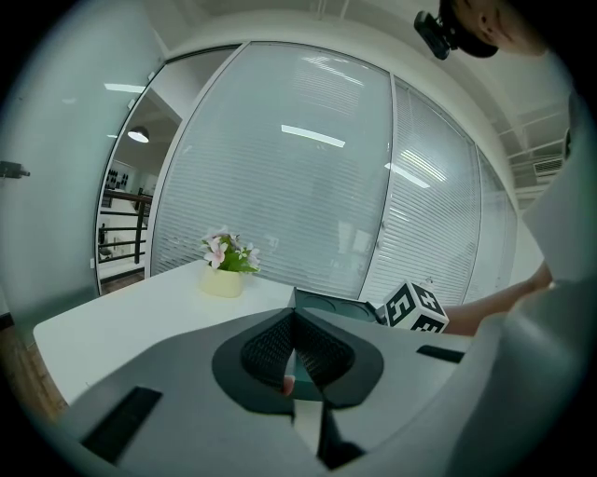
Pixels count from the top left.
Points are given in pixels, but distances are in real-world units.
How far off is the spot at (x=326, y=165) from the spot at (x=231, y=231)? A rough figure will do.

52 centimetres.

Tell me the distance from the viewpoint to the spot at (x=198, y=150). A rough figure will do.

55 centimetres.

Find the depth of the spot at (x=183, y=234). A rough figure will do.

57 centimetres.

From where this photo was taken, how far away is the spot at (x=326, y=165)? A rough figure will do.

59 centimetres.

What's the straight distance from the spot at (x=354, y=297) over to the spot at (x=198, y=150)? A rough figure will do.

108 centimetres.

